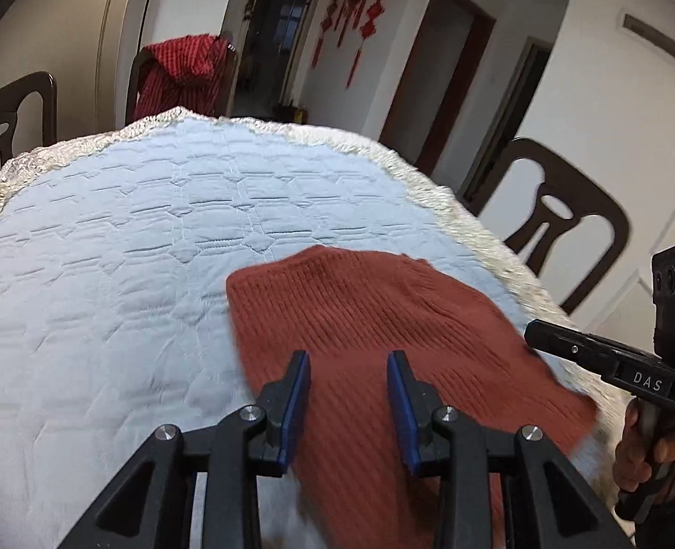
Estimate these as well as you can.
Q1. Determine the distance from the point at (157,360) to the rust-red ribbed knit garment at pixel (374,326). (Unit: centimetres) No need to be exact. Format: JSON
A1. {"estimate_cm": 13}

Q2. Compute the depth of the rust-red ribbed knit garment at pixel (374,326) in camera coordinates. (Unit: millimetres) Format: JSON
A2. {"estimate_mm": 165}

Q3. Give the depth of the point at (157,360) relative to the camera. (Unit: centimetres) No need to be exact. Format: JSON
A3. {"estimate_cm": 13}

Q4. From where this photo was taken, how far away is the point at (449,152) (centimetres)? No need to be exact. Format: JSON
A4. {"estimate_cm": 263}

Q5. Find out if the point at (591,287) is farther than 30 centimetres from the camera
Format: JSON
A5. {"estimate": true}

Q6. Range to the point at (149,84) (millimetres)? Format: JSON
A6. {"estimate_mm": 634}

